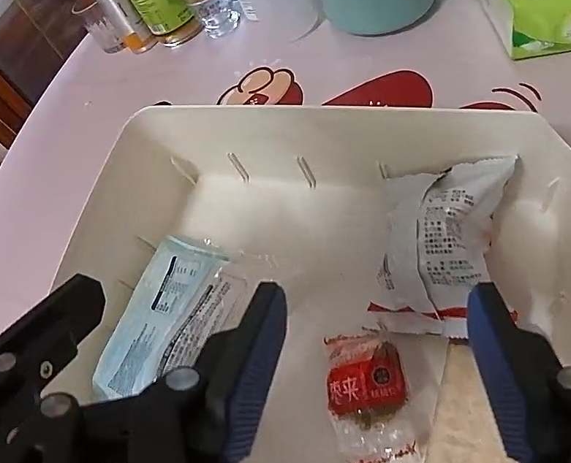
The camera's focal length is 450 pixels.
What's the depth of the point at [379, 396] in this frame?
around 227 millimetres
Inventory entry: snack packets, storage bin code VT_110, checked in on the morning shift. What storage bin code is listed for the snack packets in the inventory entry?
The storage bin code listed is VT_110.
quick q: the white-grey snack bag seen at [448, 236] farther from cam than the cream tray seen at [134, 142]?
no
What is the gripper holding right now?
Nothing
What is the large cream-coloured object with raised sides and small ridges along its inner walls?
A plastic tray
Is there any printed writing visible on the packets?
Yes, there is printed writing on the packets.
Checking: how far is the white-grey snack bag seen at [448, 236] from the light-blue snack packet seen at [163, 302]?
around 195 millimetres
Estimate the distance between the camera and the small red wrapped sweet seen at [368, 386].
around 229 millimetres
